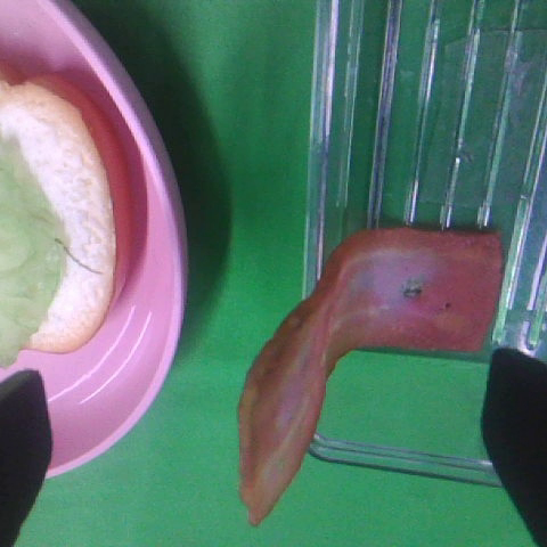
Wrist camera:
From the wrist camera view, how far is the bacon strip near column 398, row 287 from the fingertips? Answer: About 8.3 centimetres straight-line.
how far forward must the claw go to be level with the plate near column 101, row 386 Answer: The plate is 8.4 centimetres ahead.
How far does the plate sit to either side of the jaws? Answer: Something like 5.6 centimetres left.
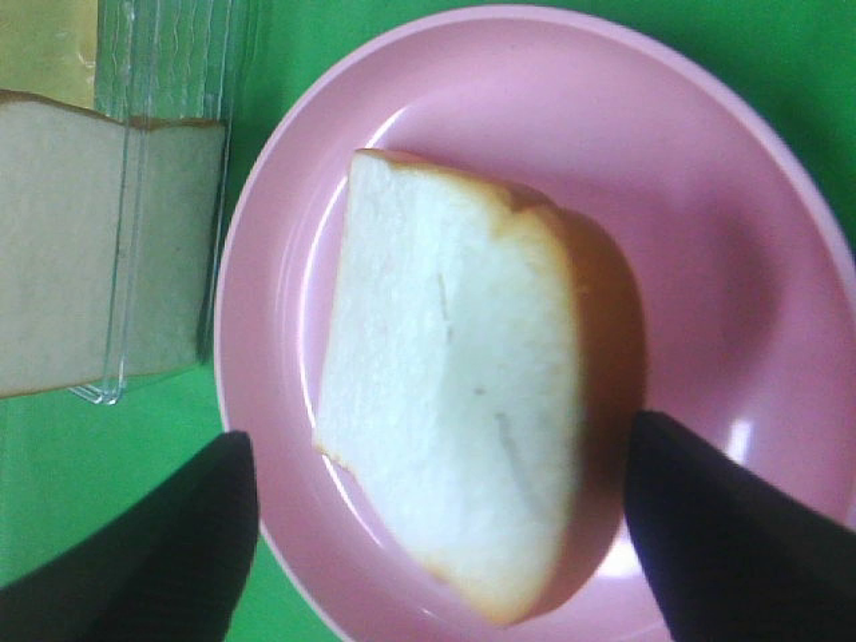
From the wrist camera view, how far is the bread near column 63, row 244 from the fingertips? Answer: About 17.3 centimetres straight-line.
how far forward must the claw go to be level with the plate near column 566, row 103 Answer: The plate is 9.9 centimetres ahead.
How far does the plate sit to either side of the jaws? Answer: Something like 4.2 centimetres right.
